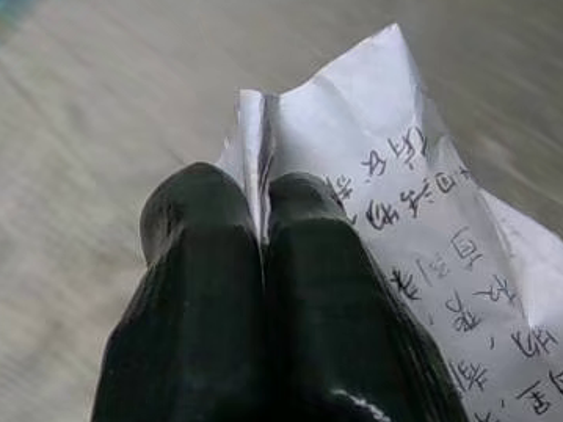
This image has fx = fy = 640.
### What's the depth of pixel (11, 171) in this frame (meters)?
0.595

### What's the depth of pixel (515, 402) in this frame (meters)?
0.108

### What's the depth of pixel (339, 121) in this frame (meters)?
0.115

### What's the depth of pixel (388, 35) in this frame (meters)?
0.119

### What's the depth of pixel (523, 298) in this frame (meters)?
0.111

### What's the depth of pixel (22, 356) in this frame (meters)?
0.447

